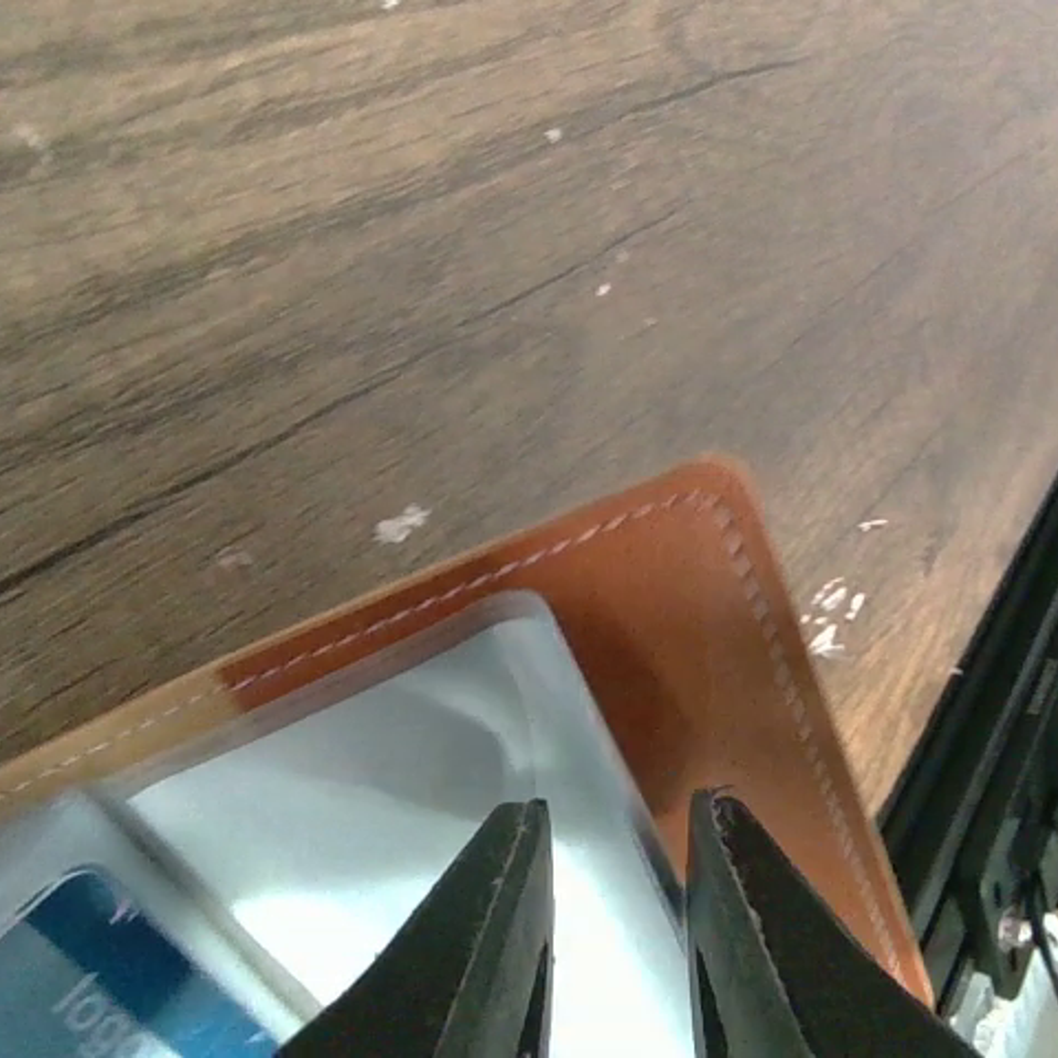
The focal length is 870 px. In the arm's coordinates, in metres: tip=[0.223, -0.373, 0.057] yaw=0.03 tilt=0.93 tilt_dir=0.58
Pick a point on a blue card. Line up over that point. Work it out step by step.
Blue card: at (80, 979)
Where the gripper would land: (607, 847)
Offset right in the image: about -0.044 m
Offset up in the image: about -0.008 m
Image right, in the arm's axes = (cos(yaw), sin(yaw)) = (cos(0.03), sin(0.03)) = (1.000, 0.030)
Image up, in the arm's axes = (-sin(yaw), cos(yaw)) = (-0.030, 1.000)
Move = offset right * image right + offset up * image up = -0.044 * (1.000, 0.030) + (-0.008) * (-0.030, 1.000) = (-0.044, -0.009) m
New position = tip + move = (0.223, -0.373) + (-0.044, -0.009) = (0.179, -0.382) m
Distance to move = sqrt((-0.044)^2 + (-0.009)^2) = 0.045 m
Lined up before moving (within 0.02 m)? 0.045 >= 0.02, so no
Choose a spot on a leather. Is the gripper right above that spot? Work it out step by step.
Leather: at (735, 710)
Where the gripper would land: (607, 847)
Offset right in the image: about 0.020 m
Offset up in the image: about 0.012 m
Image right, in the arm's axes = (cos(yaw), sin(yaw)) = (cos(0.03), sin(0.03)) = (1.000, 0.030)
Image up, in the arm's axes = (-sin(yaw), cos(yaw)) = (-0.030, 1.000)
Move = offset right * image right + offset up * image up = 0.020 * (1.000, 0.030) + 0.012 * (-0.030, 1.000) = (0.020, 0.013) m
New position = tip + move = (0.223, -0.373) + (0.020, 0.013) = (0.243, -0.360) m
Distance to move = sqrt(0.020^2 + 0.013^2) = 0.024 m
Lined up (within 0.02 m)? 0.024 >= 0.02, so no
